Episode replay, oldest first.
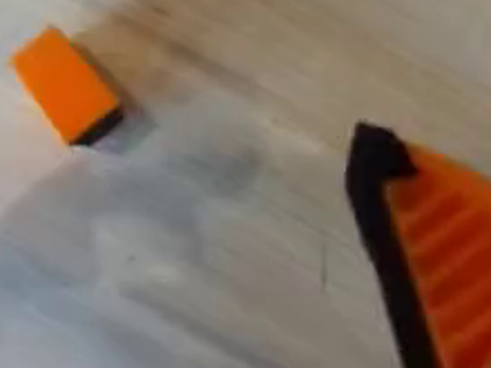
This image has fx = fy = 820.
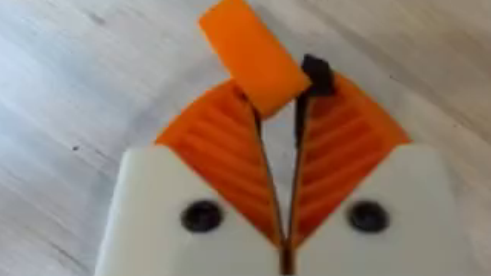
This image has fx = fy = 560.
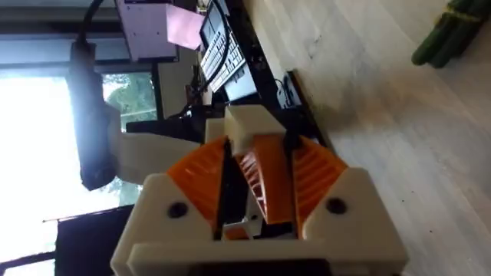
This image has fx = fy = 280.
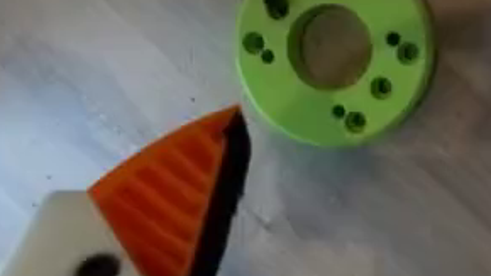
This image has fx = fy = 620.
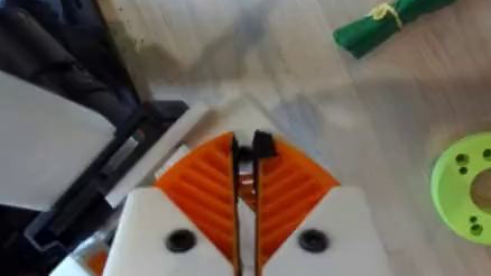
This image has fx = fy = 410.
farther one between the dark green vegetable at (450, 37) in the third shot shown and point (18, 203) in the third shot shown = point (18, 203) in the third shot shown
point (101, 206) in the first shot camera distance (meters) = 0.33
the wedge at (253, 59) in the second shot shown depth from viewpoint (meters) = 0.19
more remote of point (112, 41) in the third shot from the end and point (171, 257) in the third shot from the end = point (112, 41) in the third shot from the end
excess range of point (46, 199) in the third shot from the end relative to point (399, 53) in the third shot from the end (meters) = 2.61
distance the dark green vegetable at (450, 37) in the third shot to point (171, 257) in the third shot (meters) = 0.25
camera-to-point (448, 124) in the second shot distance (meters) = 0.34
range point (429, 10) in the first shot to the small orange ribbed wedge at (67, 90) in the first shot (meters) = 0.16
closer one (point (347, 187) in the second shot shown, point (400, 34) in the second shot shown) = point (347, 187) in the second shot shown
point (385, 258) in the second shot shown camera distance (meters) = 0.12
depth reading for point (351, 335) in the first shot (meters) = 0.35
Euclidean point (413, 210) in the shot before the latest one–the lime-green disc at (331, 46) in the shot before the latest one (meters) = 0.09
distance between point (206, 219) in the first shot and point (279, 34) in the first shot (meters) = 0.08
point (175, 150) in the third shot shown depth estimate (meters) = 0.28
